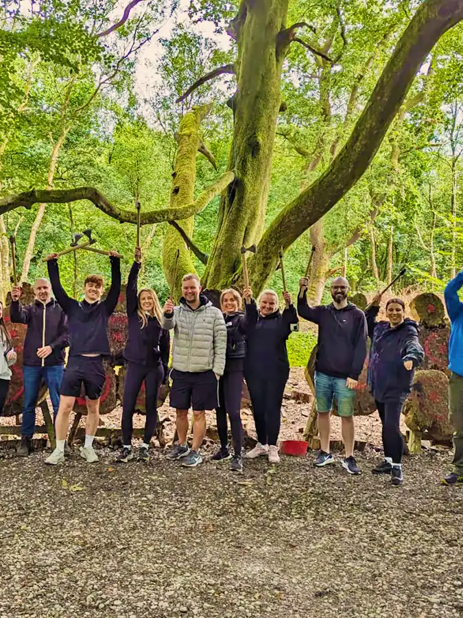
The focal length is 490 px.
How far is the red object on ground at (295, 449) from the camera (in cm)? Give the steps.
Opposite edges: (280, 448), (307, 448)
Physical span ≈ 28.8 cm
Span in the image = 307 - 280 = 27 px
Depth = focal length * physical span / span in the image = 490 * 28.8 / 27 = 522.7 cm
